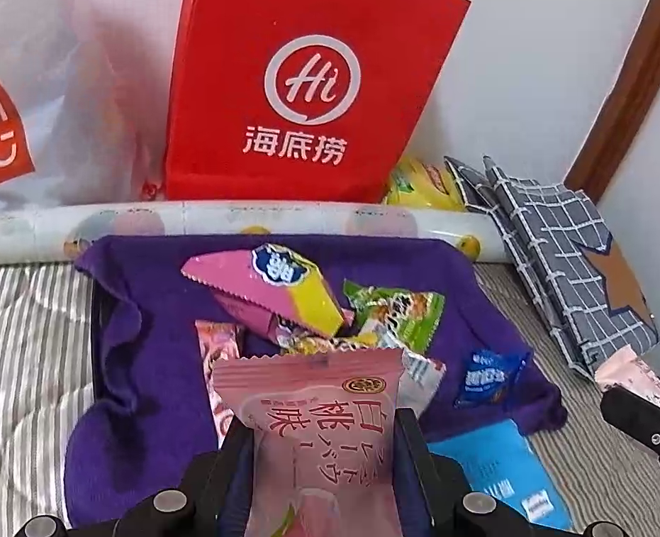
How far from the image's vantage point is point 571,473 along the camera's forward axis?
11.85 inches

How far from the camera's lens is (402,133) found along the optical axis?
411mm

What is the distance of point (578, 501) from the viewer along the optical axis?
10.95 inches

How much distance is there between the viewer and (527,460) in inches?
9.08

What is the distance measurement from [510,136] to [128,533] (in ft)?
2.28

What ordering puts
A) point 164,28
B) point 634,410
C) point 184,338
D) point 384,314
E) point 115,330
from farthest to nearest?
point 164,28 → point 384,314 → point 184,338 → point 115,330 → point 634,410

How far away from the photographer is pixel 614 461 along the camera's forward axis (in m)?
0.32

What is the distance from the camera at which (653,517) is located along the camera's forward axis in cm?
27.7

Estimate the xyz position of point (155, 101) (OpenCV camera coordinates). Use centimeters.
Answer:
(-18.4, -18.1, 41.7)

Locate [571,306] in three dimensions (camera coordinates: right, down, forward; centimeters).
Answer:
(25.8, 3.5, 41.5)

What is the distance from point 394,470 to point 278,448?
0.03 m

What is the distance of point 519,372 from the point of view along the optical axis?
32.3 centimetres

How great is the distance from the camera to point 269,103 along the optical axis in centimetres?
35.7

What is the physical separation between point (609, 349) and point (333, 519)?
1.498 ft

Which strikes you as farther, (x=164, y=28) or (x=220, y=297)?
(x=164, y=28)

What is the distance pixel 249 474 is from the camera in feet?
0.30

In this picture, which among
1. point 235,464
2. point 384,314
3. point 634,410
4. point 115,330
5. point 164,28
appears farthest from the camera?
point 164,28

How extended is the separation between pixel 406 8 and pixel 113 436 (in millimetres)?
377

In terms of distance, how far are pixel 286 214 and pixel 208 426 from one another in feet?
0.64

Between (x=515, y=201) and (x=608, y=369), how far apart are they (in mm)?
327

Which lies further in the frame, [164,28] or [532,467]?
[164,28]

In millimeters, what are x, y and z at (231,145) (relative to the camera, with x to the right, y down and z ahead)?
(-87, -111, 373)

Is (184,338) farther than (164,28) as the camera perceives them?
No
